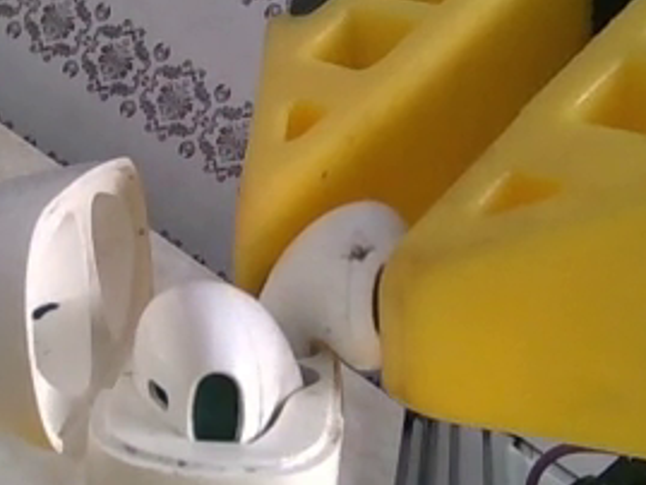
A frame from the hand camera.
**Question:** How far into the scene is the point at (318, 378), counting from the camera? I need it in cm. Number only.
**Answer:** 8.4

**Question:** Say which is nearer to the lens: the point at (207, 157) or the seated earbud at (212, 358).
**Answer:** seated earbud at (212, 358)

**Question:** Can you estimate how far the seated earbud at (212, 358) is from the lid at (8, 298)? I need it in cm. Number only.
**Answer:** 1.6

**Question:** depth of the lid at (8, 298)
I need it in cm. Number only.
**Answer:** 7.0

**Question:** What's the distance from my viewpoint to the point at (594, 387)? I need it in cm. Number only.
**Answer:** 8.3

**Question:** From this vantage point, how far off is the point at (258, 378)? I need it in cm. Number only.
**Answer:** 7.4

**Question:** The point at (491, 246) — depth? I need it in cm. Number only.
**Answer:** 7.7

